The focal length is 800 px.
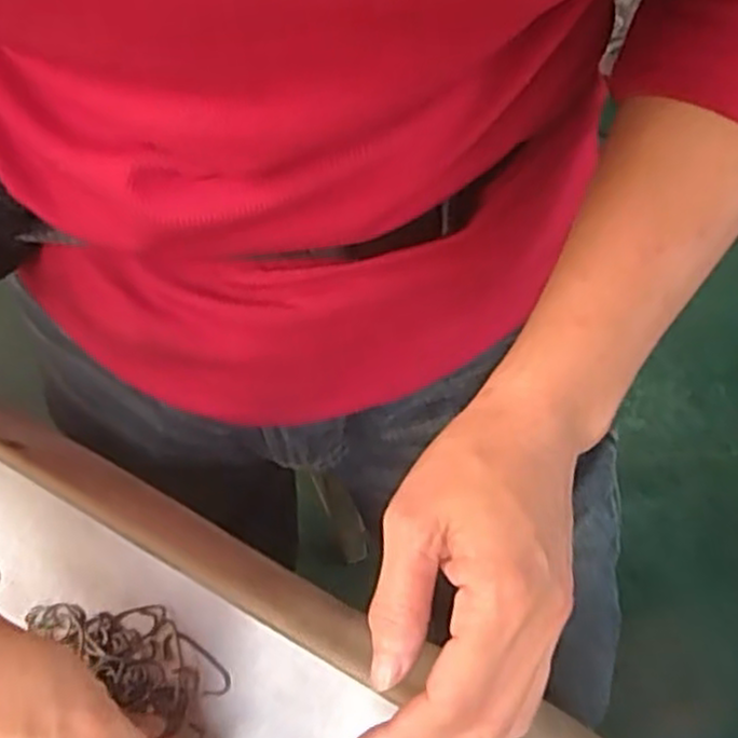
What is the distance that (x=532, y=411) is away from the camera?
0.896ft

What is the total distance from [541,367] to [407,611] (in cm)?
9.6

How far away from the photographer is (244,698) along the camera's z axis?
0.307m

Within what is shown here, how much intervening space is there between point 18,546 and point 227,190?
177 mm

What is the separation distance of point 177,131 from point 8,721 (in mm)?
180

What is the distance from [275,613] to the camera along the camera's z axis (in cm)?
32.4

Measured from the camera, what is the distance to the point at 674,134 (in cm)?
27.9

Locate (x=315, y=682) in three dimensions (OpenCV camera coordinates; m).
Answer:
(-0.021, 0.124, 0.308)

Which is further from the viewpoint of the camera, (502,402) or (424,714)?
(502,402)

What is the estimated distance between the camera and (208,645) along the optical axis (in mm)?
315

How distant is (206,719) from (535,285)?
23.6cm

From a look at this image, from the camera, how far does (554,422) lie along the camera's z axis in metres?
0.275

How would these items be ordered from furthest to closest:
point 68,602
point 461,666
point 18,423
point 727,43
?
point 18,423 → point 68,602 → point 727,43 → point 461,666

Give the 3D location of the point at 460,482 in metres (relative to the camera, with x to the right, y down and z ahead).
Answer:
(0.031, 0.038, 0.264)

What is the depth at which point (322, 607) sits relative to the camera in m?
0.331

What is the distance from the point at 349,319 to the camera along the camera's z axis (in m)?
0.343

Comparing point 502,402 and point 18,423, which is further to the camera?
point 18,423

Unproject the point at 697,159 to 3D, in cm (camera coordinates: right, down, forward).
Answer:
(11.5, -7.3, 27.8)

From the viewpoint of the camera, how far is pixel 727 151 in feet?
0.917

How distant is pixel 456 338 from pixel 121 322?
0.495ft

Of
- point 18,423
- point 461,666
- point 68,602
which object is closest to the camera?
point 461,666

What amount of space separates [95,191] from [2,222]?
2.30 inches

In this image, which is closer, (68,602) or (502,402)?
(502,402)
